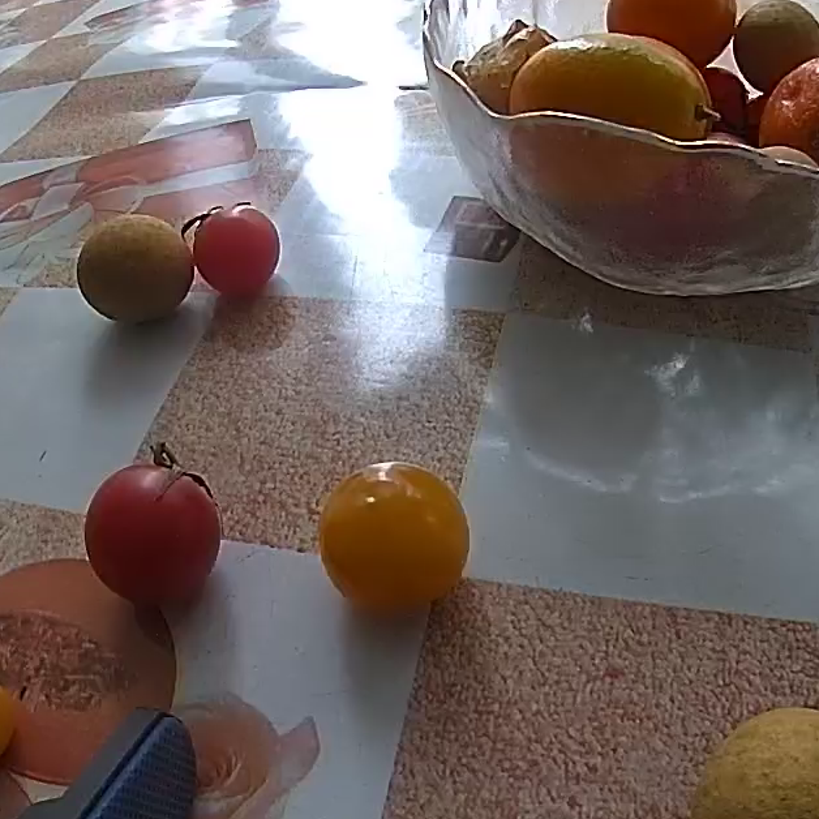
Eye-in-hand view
Input: To grasp the yellow tomato seen at (391, 528), what opening width is needed (centimeters)? Answer in JSON.
Output: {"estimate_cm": 2.3}
Input: dist the yellow tomato seen at (391, 528) to the tan round fruit seen at (790, 793) (centimeters)? Answer in JSON.
Output: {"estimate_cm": 6.6}
Input: What distance is the yellow tomato seen at (391, 528) from the camera at (centimeters)? Answer in JSON.
Output: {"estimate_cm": 11.6}
Input: Give me the range from the camera to the small red tomato seen at (153, 522). Give it in centimeters. Answer in JSON.
Output: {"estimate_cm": 11.6}
